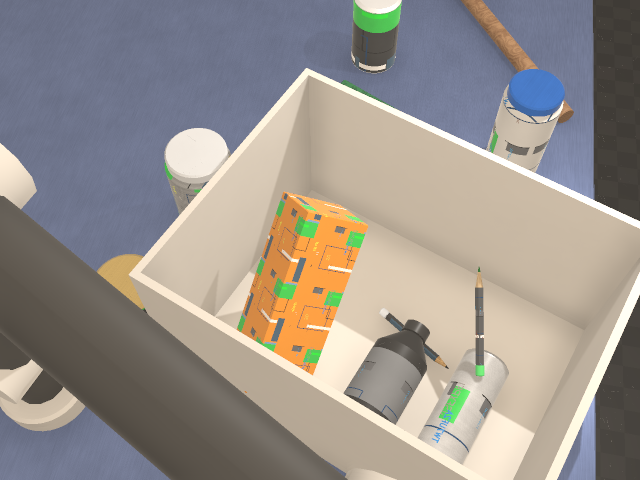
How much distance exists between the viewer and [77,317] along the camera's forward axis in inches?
14.71

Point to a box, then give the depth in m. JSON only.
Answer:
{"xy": [302, 278], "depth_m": 0.728}

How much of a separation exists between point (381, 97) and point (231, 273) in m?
0.372

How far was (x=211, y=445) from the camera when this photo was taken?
35.8 cm

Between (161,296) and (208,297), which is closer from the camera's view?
(161,296)

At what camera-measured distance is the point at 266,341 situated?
73.7cm

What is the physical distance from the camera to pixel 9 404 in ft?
2.578

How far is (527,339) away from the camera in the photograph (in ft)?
2.806

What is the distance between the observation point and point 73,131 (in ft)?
3.361

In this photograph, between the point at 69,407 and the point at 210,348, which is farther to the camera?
the point at 69,407

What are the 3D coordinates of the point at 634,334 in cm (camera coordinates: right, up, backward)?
(70.5, -21.2, -162.0)

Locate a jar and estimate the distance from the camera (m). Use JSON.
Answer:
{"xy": [527, 117], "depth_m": 0.862}

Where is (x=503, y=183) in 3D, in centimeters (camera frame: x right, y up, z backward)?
(18.7, 5.8, -73.8)

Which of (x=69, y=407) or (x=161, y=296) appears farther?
(x=69, y=407)

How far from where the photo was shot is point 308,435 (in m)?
0.744

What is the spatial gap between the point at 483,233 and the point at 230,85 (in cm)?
45.7

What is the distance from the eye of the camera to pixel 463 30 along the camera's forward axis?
3.684ft

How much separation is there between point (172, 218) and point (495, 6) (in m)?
0.618

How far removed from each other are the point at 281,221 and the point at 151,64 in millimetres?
472
